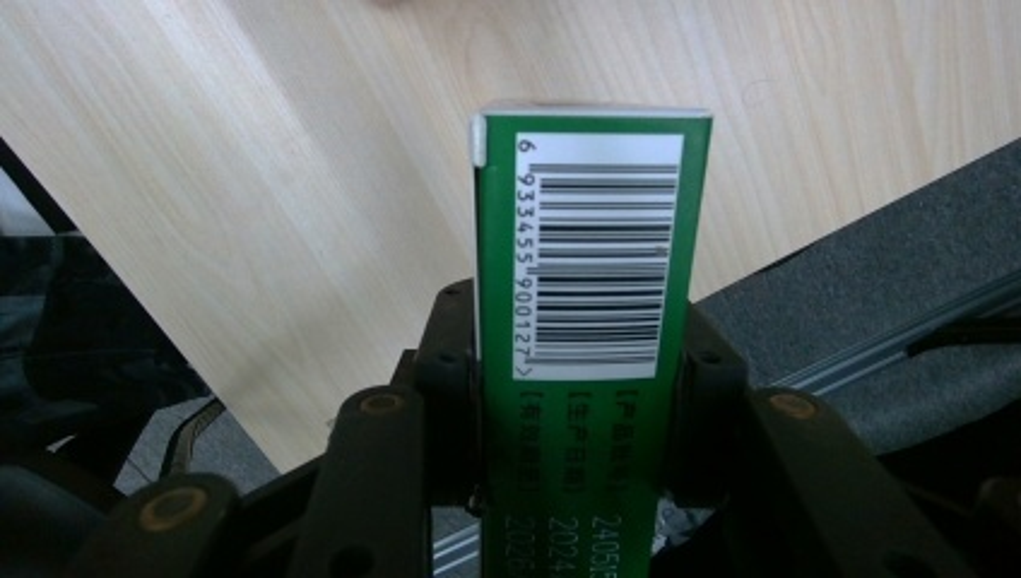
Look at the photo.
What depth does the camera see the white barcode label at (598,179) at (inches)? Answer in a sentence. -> Seen from the camera, the white barcode label at (598,179) lies at a depth of 2.7 inches.
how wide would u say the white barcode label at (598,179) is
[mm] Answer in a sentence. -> The real-world width of the white barcode label at (598,179) is close to 21 millimetres.
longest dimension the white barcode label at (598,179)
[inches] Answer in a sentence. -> Measured end to end, the white barcode label at (598,179) is approximately 1.4 inches.
